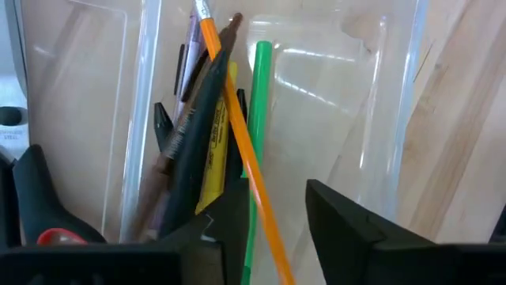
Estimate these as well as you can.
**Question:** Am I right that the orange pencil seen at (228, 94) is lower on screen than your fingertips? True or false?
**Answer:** false

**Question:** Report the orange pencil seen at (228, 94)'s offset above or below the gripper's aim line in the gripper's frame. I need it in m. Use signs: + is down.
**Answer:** -0.033

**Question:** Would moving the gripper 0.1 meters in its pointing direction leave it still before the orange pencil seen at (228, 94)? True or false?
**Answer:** false

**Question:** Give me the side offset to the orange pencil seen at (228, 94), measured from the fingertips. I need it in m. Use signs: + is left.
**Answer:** +0.025

